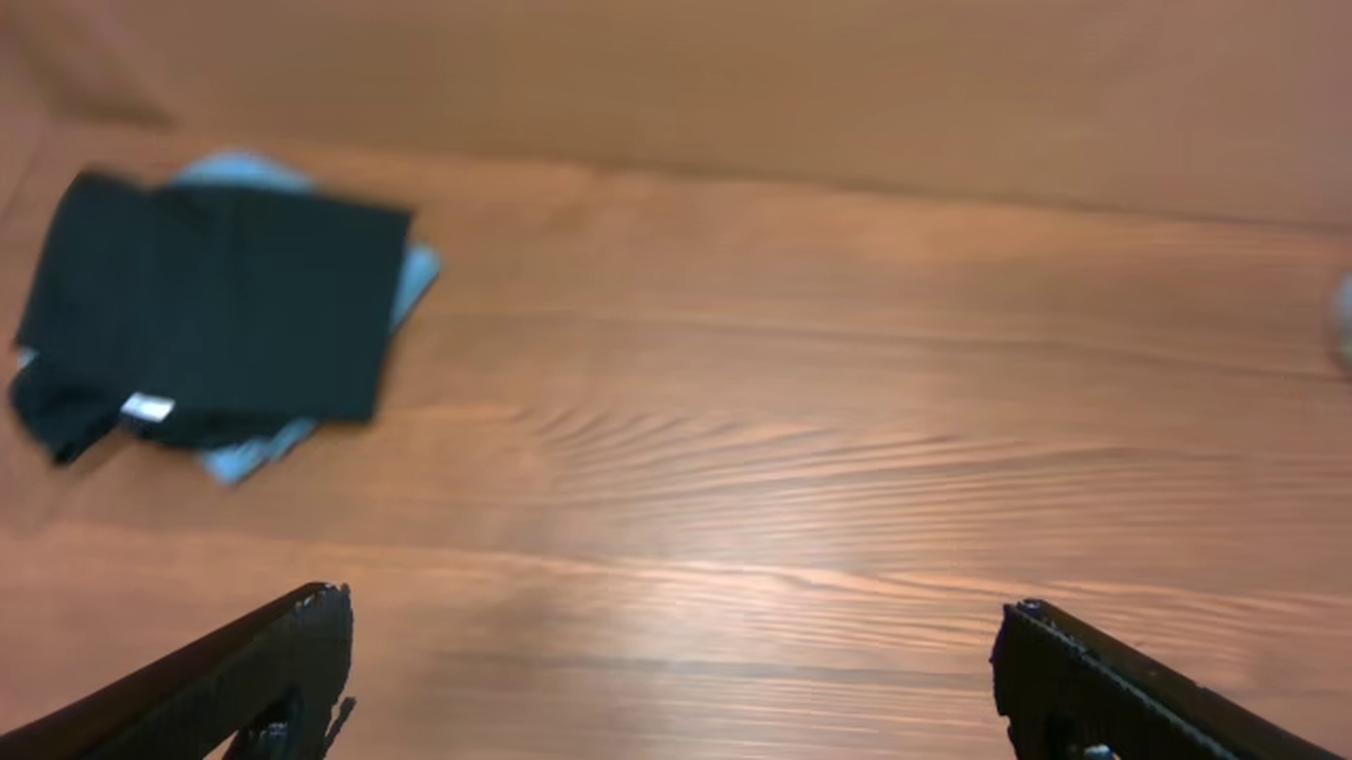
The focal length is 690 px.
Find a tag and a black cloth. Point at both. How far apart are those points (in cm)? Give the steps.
Tag: pixel (148, 408), depth ≈ 47.4 cm
Black cloth: pixel (214, 294), depth ≈ 49.4 cm
Difference in the image plane ≈ 8.8 cm
Depth difference = 49.4 - 47.4 = 2.0 cm
Straight-line distance = sqrt(difference in the image plane^2 + depth difference^2) = sqrt(8.8^2 + 2.0^2) = 9.0 cm
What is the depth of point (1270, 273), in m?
0.693
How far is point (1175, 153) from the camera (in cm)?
63.1
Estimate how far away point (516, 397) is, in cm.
57.8
